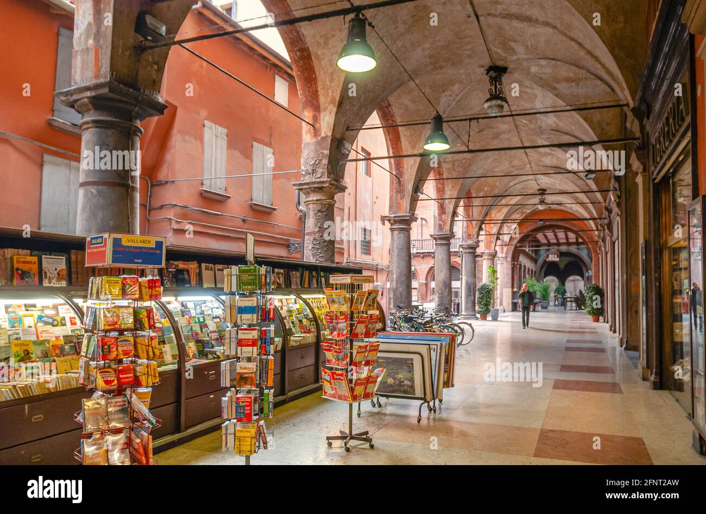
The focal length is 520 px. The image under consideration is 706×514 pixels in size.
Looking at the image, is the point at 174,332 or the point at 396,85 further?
the point at 396,85

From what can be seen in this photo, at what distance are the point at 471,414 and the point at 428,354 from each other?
2.50 ft

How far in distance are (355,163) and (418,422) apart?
1488 centimetres

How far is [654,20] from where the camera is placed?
5820 millimetres

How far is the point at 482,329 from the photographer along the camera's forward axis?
15648 mm

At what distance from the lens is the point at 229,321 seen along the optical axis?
356cm

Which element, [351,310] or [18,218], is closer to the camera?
[351,310]

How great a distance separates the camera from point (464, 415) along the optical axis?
17.4 ft

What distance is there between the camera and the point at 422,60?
963 cm

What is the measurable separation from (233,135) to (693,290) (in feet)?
38.1

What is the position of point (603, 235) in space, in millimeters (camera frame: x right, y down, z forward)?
(9321, -798, 19188)

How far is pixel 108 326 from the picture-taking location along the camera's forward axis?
3.01 metres

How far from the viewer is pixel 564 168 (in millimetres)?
18688

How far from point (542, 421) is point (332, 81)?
19.7 ft

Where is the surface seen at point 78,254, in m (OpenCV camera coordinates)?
(-2.16, -0.02, 4.05)

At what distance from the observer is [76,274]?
403cm

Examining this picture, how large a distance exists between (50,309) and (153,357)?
1028 millimetres

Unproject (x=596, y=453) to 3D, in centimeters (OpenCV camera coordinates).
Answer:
(192, 155, 407)

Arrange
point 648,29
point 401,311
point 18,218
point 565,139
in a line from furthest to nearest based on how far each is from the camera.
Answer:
point 565,139, point 401,311, point 18,218, point 648,29

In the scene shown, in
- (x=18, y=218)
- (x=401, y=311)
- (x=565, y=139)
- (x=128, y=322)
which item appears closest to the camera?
(x=128, y=322)

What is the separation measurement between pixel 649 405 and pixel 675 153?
8.99 feet

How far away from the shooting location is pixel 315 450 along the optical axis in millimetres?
4160

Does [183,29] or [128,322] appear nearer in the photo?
[128,322]
